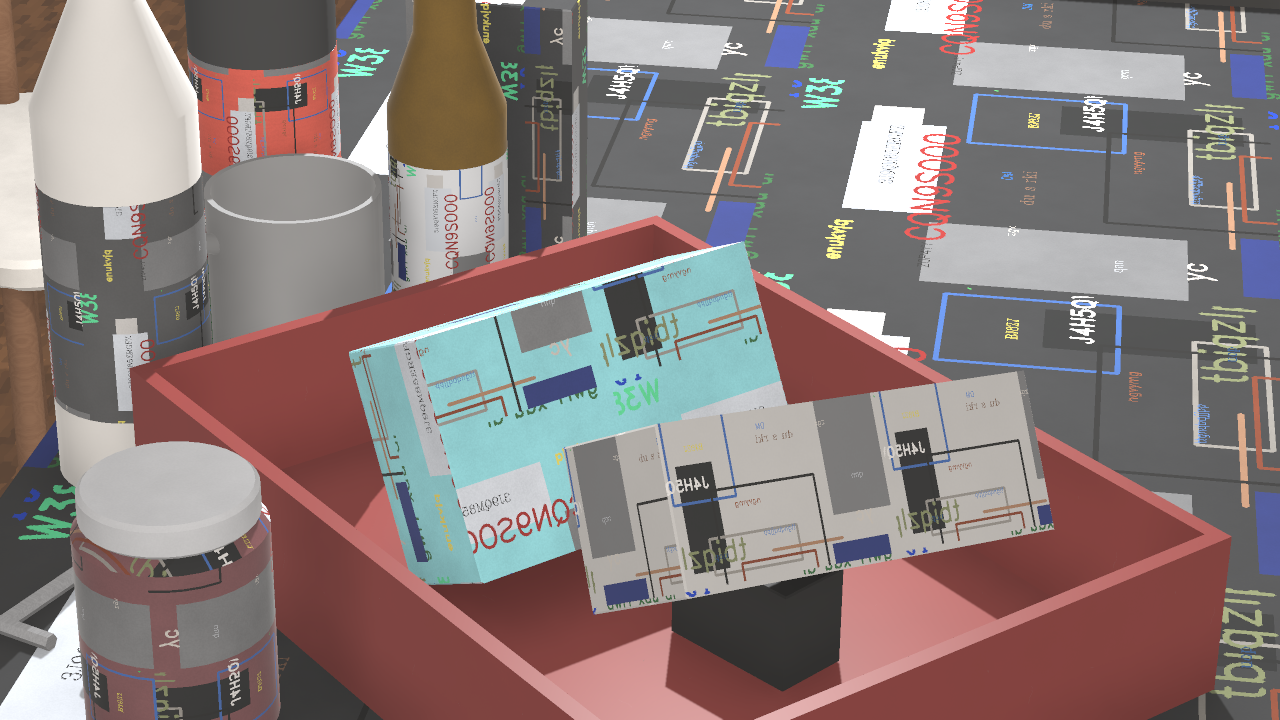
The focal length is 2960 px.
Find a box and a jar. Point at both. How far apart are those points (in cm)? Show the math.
Box: at (805, 489), depth ~ 117.3 cm
Jar: at (175, 586), depth ~ 115.5 cm
Offset across the image ~ 24.9 cm
Depth offset = 117.3 - 115.5 = 1.8 cm
Straight-line distance = sqrt(offset across the image**2 + depth offset**2) = sqrt(24.9**2 + 1.8**2) = 25.0 cm
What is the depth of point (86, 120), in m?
1.316
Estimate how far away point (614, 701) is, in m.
1.243
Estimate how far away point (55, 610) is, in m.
1.309
